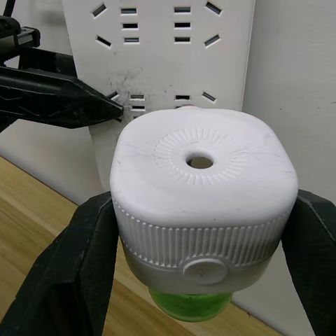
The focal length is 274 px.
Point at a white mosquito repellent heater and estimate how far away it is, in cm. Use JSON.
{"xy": [201, 182], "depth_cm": 7.8}
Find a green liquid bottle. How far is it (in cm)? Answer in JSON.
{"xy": [190, 308], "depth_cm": 10.1}
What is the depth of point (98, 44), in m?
0.13
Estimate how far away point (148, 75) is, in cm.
14.0
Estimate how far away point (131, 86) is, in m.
0.14
